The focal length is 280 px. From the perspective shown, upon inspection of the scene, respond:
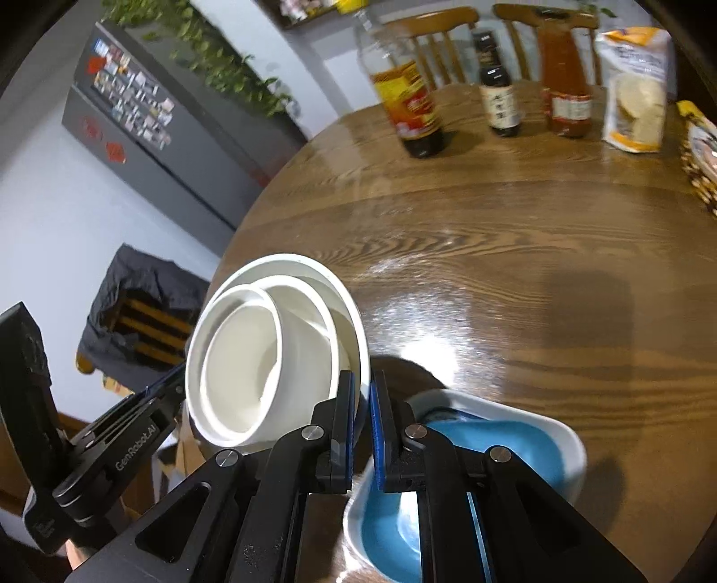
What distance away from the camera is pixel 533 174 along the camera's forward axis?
237 millimetres

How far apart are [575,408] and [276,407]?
19.6 centimetres

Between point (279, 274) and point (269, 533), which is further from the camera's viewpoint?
point (279, 274)

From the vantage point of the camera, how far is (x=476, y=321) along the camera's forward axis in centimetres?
20.7

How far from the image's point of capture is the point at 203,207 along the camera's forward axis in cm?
125.4

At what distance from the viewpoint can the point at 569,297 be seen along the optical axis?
175 mm

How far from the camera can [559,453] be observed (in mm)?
120

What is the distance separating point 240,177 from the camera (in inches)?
40.79

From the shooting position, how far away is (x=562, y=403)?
148 millimetres

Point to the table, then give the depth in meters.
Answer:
[538,269], 0.198 meters

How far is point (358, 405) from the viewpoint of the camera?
0.111 metres

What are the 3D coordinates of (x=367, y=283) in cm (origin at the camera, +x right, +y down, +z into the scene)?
(1.2, -2.2, 27.4)

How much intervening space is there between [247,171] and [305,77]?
0.516 meters

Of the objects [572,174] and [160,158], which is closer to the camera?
[572,174]

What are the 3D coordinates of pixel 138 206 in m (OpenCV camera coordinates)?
(-1.339, -0.617, 1.224)

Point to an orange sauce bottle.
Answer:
[563, 89]

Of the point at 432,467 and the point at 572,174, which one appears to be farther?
the point at 572,174

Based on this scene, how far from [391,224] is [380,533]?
0.967 feet

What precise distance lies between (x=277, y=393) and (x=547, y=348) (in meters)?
0.188

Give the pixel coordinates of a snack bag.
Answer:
(637, 89)
